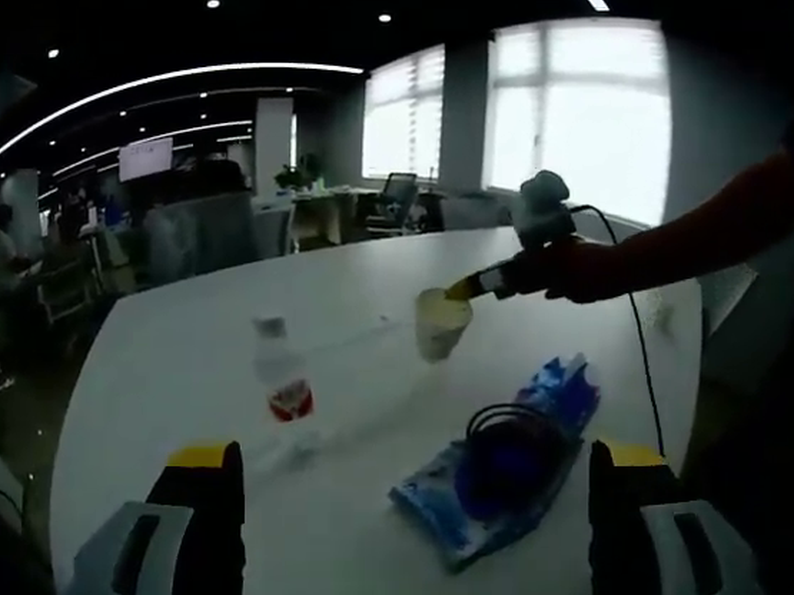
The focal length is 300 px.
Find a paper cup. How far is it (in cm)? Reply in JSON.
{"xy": [442, 321], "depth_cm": 36.0}
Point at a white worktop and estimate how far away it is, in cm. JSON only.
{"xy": [188, 355], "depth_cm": 45.1}
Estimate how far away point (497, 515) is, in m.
0.249
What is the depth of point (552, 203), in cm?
29.2
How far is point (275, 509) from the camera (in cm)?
23.6
